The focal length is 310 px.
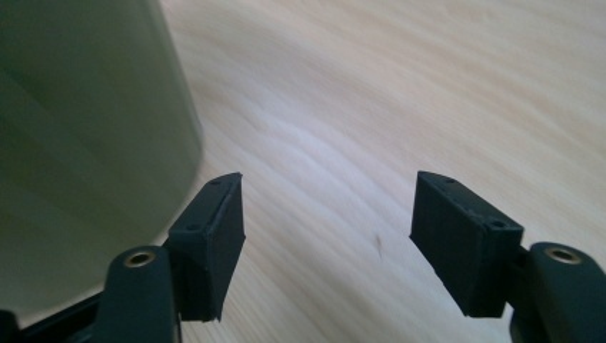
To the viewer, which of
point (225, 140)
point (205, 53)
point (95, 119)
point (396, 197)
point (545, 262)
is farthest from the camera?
point (205, 53)

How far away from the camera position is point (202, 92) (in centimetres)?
20.8

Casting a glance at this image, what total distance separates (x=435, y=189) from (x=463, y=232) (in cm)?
1.6

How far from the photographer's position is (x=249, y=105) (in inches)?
7.85

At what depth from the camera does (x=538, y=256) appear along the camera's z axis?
0.209ft

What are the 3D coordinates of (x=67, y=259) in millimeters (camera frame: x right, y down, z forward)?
(-100, 37, 131)

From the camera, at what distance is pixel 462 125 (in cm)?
18.2

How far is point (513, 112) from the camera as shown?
0.607 ft

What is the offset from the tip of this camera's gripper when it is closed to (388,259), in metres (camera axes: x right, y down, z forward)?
(0.031, 0.034, 0.031)

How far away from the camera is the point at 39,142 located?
9.8 cm

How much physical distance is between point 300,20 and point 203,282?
0.755 feet

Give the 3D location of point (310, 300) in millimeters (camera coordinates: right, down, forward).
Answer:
(4, 57, 135)

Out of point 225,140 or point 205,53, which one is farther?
point 205,53

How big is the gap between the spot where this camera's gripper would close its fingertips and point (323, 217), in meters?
0.05

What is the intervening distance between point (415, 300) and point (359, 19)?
0.21 m

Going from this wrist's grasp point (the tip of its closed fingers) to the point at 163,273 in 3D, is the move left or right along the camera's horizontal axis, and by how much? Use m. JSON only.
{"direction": "left", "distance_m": 0.036}

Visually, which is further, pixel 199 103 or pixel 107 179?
pixel 199 103

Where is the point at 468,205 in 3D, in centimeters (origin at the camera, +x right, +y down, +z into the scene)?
(4.2, 0.8, 7.8)

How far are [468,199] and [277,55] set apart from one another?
0.18m

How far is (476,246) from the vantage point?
70 mm

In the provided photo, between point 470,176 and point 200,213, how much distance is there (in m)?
0.14

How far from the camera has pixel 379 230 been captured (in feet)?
0.49

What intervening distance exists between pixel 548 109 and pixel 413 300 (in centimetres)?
14.6

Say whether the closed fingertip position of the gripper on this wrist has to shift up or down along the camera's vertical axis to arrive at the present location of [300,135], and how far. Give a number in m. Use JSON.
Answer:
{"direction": "up", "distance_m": 0.028}

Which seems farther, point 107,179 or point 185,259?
point 107,179

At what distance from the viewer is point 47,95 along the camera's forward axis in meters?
0.09

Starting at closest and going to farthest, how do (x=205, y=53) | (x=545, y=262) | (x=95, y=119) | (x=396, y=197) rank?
(x=545, y=262) < (x=95, y=119) < (x=396, y=197) < (x=205, y=53)
